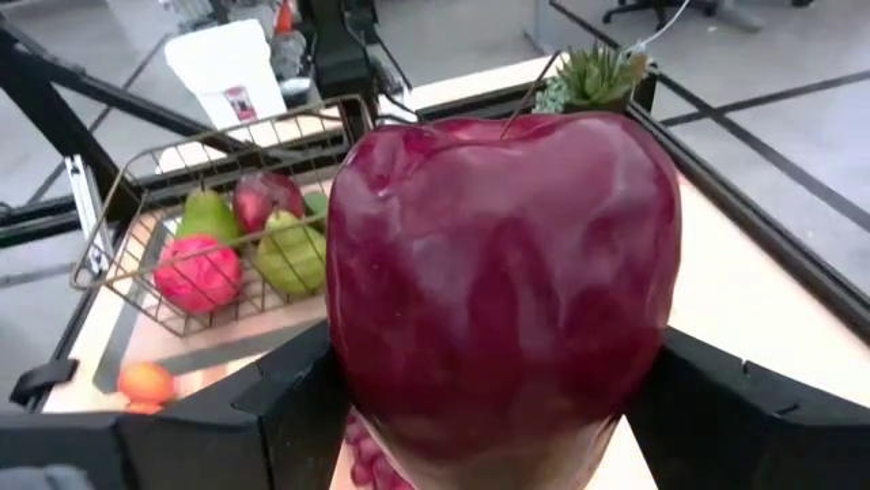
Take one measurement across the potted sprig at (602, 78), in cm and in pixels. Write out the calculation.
True span ≈ 11.3 cm
Endpoints: (549, 78), (642, 78)
Apparent span = 642 - 549 = 93 px
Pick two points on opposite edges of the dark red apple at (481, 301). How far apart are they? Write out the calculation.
True span ≈ 5.6 cm
Endpoints: (328, 301), (670, 301)
Apparent span = 670 - 328 = 342 px
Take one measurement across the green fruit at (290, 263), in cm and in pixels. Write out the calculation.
True span ≈ 7.1 cm
Endpoints: (281, 290), (304, 226)
Apparent span = sqrt((304 - 281)^2 + (290 - 226)^2) = 68 px
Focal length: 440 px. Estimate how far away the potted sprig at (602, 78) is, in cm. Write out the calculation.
Distance from the camera = focal length * true span / apparent span = 440 * 11.3 / 93 = 53.5 cm
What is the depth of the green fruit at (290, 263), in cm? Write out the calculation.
Distance from the camera = focal length * true span / apparent span = 440 * 7.1 / 68 = 45.9 cm
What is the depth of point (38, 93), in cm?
50.5
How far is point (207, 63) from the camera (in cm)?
192.5
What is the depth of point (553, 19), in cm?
306.2
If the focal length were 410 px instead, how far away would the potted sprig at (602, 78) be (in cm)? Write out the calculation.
Distance from the camera = focal length * true span / apparent span = 410 * 11.3 / 93 = 49.8 cm
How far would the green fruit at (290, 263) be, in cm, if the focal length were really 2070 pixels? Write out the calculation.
Distance from the camera = focal length * true span / apparent span = 2070 * 7.1 / 68 = 216.1 cm
